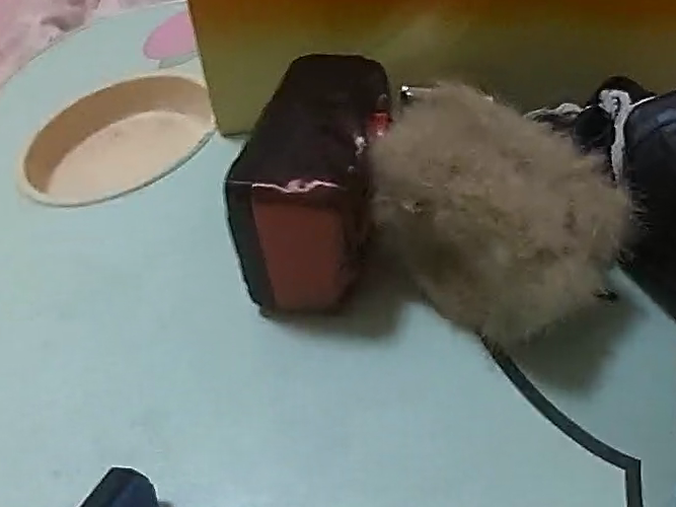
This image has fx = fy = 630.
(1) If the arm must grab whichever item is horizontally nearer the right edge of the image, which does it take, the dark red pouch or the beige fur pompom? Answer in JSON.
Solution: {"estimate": "the beige fur pompom"}
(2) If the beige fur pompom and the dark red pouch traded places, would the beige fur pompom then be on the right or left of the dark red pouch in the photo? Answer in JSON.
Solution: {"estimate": "left"}
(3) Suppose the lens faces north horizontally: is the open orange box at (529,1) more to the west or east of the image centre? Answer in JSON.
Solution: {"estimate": "east"}
